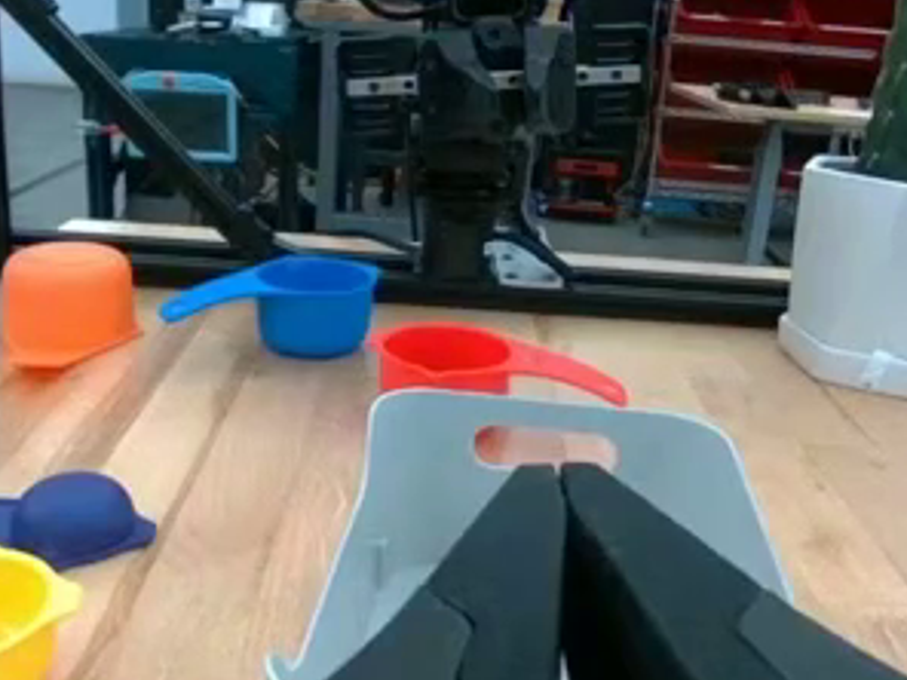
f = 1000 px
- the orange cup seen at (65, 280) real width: 7.5 cm
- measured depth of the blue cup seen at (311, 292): 60.8 cm
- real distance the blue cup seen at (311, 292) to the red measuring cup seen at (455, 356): 10.9 cm
